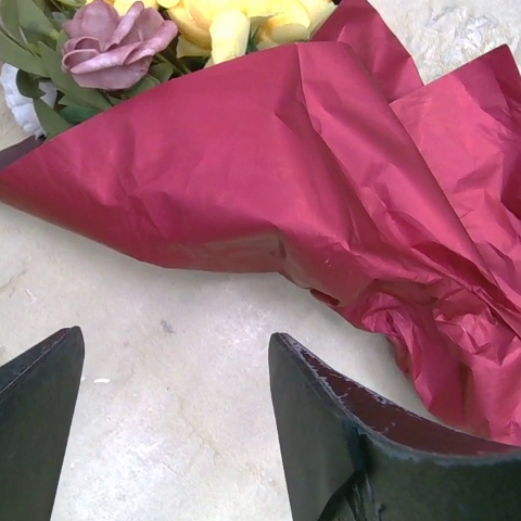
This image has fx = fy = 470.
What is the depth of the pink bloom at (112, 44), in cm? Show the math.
Actual size ≈ 4.5 cm
Endpoints: (66, 44), (165, 46)
Apparent size = sqrt((165 - 66)^2 + (46 - 44)^2) = 99 px
Depth = focal length * actual size / apparent size = 470 * 4.5 / 99 = 21.4 cm
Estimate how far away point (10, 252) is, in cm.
31.5
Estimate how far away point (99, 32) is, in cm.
21.2
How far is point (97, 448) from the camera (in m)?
0.29
